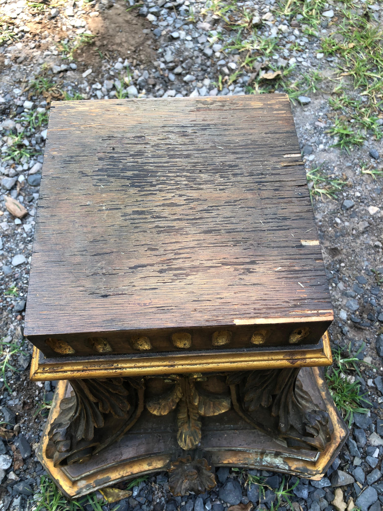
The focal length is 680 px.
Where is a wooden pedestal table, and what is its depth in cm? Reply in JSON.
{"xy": [178, 294], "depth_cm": 68.9}
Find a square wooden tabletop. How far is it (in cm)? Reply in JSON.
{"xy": [172, 219], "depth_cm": 73.0}
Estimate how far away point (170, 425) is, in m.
0.903
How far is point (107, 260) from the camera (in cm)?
70.7
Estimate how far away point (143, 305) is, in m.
0.685
